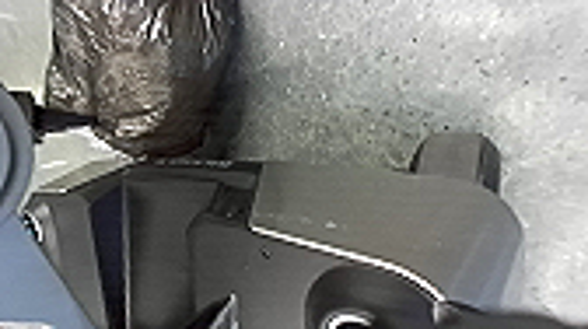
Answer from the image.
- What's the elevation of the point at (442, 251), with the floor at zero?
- 24.0 cm.
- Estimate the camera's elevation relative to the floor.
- 42.2 cm.
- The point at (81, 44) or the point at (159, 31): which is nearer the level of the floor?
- The point at (159, 31).
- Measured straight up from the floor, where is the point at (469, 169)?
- 10.6 cm.
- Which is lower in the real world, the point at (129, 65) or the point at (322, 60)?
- The point at (322, 60).
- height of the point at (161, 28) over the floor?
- 15.2 cm.
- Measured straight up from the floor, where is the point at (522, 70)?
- 0.0 cm.
